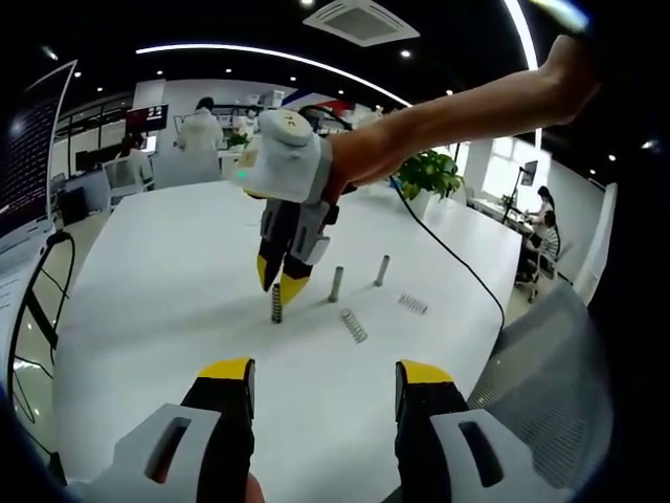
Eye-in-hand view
What distance is there between the spring @ (277, 305) and the spot at pixel (284, 332)?
Options: 5.9 cm | 2.3 cm | 3.7 cm
-> 3.7 cm
What's the camera depth reading for the spot at pixel (397, 99)?
Options: 431.5 cm | 738.1 cm
-> 431.5 cm
Now find how far the spot at pixel (245, 418) is from the spot at pixel (468, 365).
Options: 31.6 cm | 45.0 cm | 22.1 cm | 64.2 cm
-> 31.6 cm
Depth reading at the spring @ (277, 305)?
Options: 27.0 cm | 40.2 cm
-> 27.0 cm
closer one? the spot at pixel (468, 365) / the spot at pixel (245, 418)
Options: the spot at pixel (245, 418) | the spot at pixel (468, 365)
-> the spot at pixel (245, 418)
Could you work out the distance between the spot at pixel (397, 99) and the spot at pixel (389, 316)?
Options: 602.1 cm | 1098.5 cm
-> 602.1 cm
Which one is closer up, the spot at pixel (284, 332) or the spot at pixel (389, 316)?
Options: the spot at pixel (389, 316) | the spot at pixel (284, 332)
-> the spot at pixel (284, 332)
Which object, the spot at pixel (464, 302) or the spot at pixel (204, 335), has more distance to the camera?
Options: the spot at pixel (204, 335) | the spot at pixel (464, 302)
-> the spot at pixel (464, 302)
